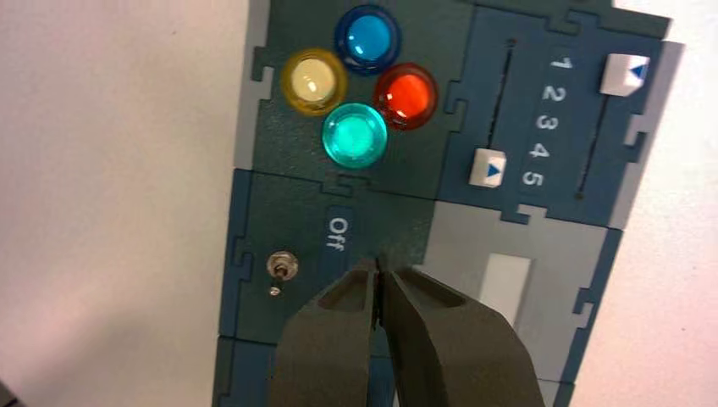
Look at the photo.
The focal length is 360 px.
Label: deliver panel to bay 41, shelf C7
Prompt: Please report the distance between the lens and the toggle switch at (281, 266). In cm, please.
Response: About 20.0cm.

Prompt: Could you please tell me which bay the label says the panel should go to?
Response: Bay 41

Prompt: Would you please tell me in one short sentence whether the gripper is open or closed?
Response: The gripper is closed.

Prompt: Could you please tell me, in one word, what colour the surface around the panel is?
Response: White

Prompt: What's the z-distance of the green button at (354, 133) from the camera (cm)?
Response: About 18.0cm.

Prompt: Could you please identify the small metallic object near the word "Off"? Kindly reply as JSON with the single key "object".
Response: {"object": "toggle switch"}

